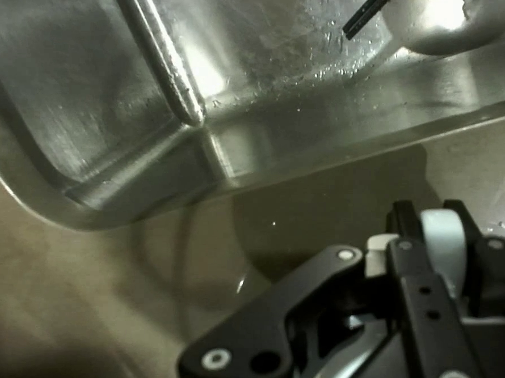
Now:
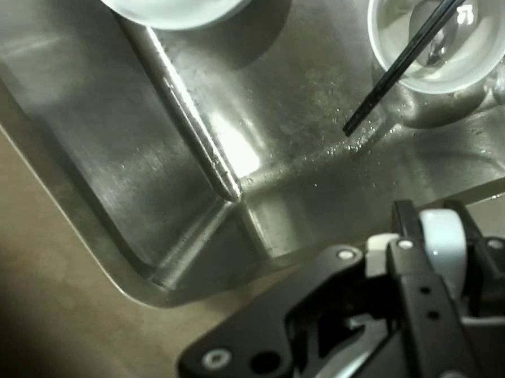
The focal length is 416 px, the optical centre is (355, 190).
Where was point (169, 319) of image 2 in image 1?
[86, 247]
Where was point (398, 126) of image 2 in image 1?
[404, 49]
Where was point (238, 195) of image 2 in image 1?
[200, 119]
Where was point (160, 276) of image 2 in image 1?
[79, 192]
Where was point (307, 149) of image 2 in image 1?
[291, 70]
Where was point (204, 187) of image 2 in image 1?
[159, 104]
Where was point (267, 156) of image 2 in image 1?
[240, 74]
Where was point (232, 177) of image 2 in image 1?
[195, 96]
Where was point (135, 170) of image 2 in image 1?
[59, 54]
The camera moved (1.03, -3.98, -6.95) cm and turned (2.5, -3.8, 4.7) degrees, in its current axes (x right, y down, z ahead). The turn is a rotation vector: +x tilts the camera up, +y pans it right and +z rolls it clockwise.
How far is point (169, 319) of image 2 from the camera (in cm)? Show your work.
Match in image 1: (86, 247)
Lens distortion: small
Corrected for the turn = (86, 247) rotated by (-2.5, 3.8, -4.7) degrees = (128, 283)
Shift in x = 128 - 169 = -41 px
Pixels from centre = 128 - 355 = -227 px
Depth = (focal length * move right - pixels from centre * move ahead) / shift = (416 * 1.03 - (-227) * (-6.95)) / (-41) = (428.48 - 1577.65) / (-41) = -1149.17 / (-41) = 28.0 cm
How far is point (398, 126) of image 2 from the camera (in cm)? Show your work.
Match in image 1: (404, 49)
Lens distortion: small
Corrected for the turn = (404, 49) rotated by (-2.5, 3.8, -4.7) degrees = (420, 63)
Shift in y = 63 - 126 = -63 px
Pixels from centre = 63 - 190 = -127 px
Depth = (focal length * move down - pixels from centre * move ahead) / shift = (416 * (-3.98) - (-127) * (-6.95)) / (-63) = (-1655.68 - 882.65) / (-63) = -2538.33 / (-63) = 40.3 cm
